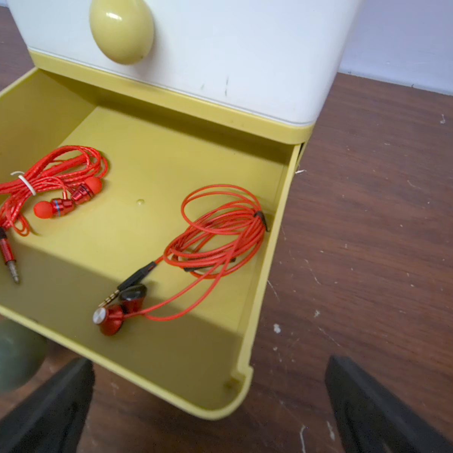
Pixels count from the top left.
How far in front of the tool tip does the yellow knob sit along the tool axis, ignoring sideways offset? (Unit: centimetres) ~7.8 cm
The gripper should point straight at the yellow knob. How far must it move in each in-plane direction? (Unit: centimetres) 3.7 cm left / 11.5 cm up
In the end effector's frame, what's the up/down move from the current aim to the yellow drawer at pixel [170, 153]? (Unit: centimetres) 4.2 cm up
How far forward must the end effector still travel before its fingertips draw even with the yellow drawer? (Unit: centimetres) ~16.9 cm
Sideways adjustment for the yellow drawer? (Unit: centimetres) 3.0 cm left
